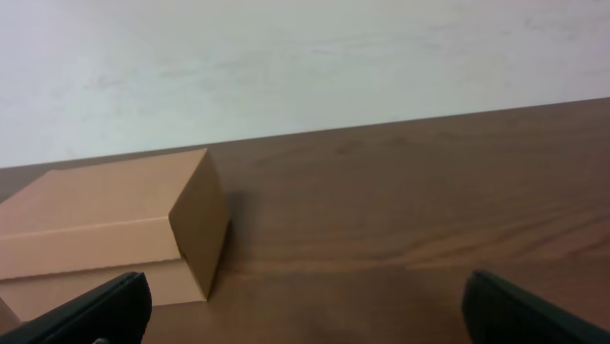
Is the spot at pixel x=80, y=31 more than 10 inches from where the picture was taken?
Yes
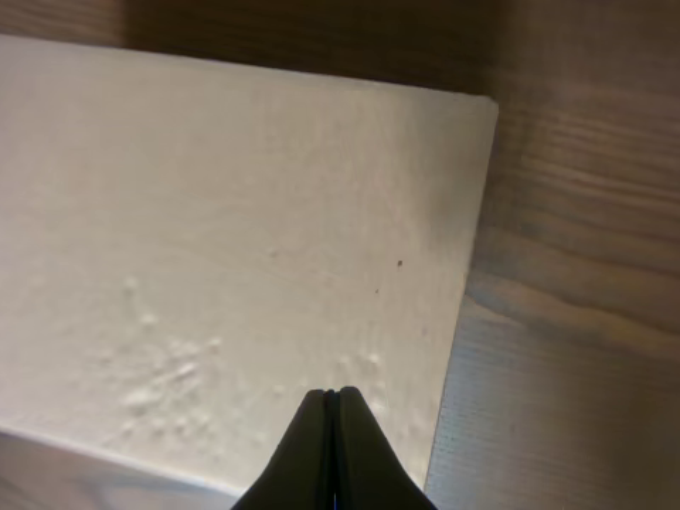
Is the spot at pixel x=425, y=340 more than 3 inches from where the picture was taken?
Yes
